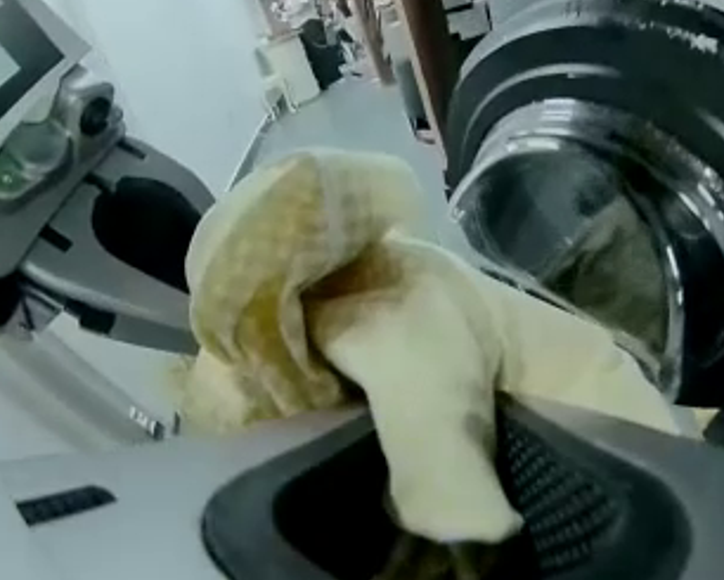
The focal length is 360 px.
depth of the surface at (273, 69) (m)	3.3
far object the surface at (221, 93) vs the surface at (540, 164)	surface at (221, 93)
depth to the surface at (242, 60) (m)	3.0
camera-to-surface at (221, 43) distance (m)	2.6
